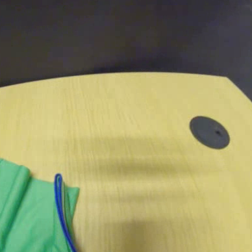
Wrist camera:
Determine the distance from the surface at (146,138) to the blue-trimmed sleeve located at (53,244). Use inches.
~5.9 inches

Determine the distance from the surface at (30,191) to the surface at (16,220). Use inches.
~1.3 inches

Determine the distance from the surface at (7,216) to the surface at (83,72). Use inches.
~10.1 inches

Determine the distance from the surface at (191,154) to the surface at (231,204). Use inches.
~2.8 inches

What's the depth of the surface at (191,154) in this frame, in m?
~0.217 meters

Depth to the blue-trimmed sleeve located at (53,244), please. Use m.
~0.129 meters

